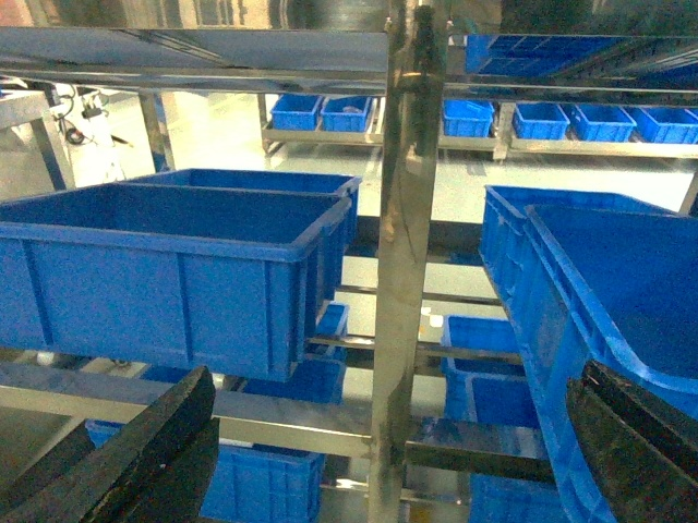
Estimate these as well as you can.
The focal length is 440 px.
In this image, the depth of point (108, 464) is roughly 6.9 cm.
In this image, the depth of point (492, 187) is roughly 105.4 cm.
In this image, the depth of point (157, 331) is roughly 52.4 cm.
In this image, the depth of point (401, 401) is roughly 42.8 cm.
